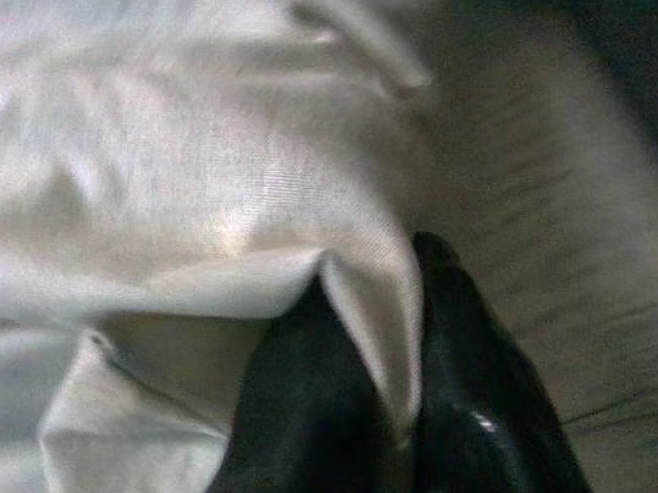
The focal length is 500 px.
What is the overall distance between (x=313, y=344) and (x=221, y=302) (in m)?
0.01

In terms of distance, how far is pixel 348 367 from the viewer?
61mm

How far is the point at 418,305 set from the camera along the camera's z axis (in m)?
0.07

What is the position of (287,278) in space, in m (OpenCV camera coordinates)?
(-0.005, 0.004, 0.066)

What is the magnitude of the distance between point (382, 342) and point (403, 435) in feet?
0.04

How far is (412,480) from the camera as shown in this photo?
0.06 m

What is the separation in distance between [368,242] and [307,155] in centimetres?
1.7

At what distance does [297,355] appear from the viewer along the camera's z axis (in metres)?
0.06

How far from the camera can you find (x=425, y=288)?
0.07 m

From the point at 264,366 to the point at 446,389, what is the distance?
22 mm

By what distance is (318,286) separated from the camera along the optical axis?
6.7cm

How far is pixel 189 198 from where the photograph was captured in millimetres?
78

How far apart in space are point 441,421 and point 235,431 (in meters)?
0.02

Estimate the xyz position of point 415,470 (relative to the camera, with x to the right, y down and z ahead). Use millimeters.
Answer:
(11, 28, 64)

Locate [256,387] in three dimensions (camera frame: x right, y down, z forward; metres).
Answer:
(-0.009, 0.017, 0.062)

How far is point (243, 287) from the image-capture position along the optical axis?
66 millimetres

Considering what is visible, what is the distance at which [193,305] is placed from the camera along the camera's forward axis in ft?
0.22
